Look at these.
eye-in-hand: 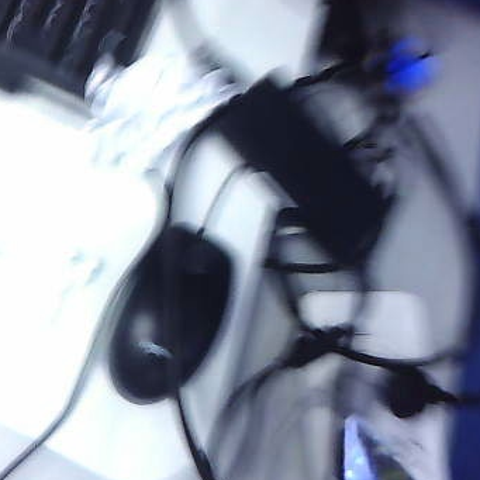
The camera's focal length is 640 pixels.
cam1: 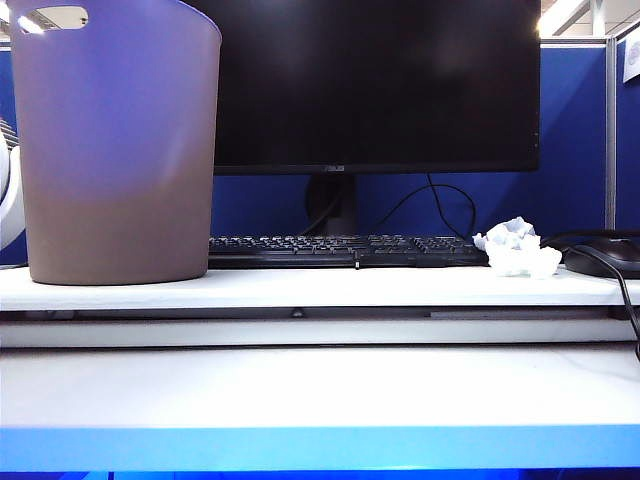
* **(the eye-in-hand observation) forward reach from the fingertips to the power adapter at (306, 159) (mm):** 324
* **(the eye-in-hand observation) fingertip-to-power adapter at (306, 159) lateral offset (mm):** 102 right
